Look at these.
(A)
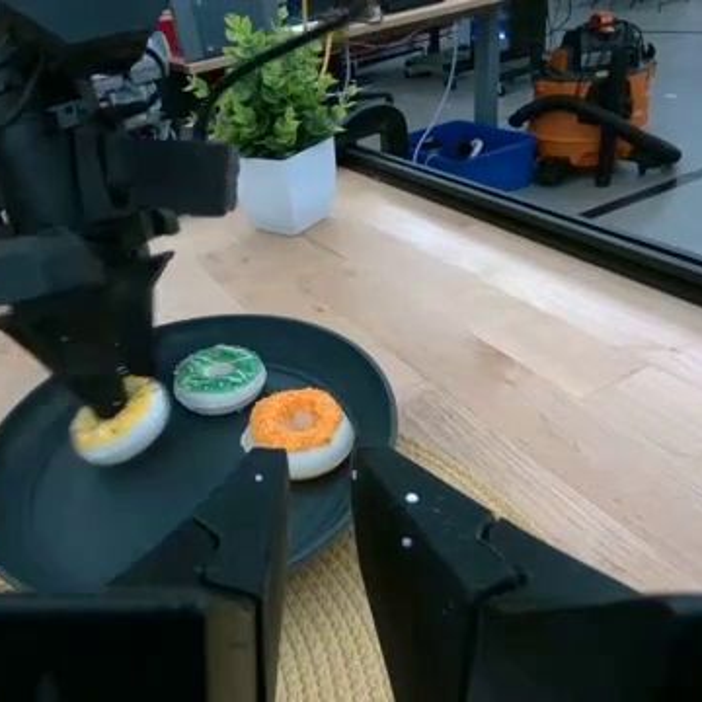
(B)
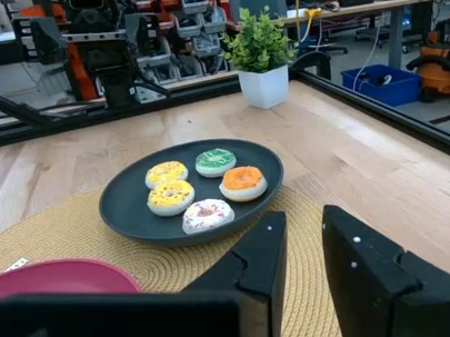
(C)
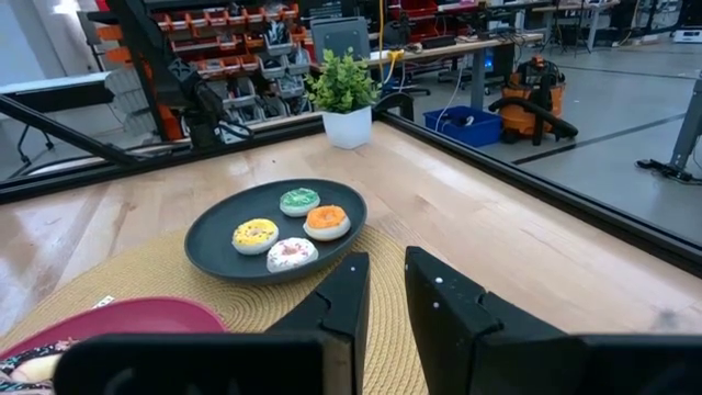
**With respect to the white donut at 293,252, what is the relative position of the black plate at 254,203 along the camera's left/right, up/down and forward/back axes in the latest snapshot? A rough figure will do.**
Left 0.07 m; up 0.05 m; forward 0.11 m.

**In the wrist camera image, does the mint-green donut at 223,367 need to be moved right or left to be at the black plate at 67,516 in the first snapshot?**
Left.

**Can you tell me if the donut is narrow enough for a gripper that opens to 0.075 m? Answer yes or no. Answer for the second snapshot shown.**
Yes.

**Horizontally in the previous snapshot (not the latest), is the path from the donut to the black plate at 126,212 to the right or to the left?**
Left.

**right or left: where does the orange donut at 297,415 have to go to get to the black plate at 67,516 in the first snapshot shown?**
Left.

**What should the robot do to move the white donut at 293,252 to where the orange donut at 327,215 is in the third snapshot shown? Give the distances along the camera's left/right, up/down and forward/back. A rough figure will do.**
Right 0.03 m; up 0.03 m; forward 0.05 m.

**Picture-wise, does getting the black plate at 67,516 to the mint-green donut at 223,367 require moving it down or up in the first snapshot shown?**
Up.

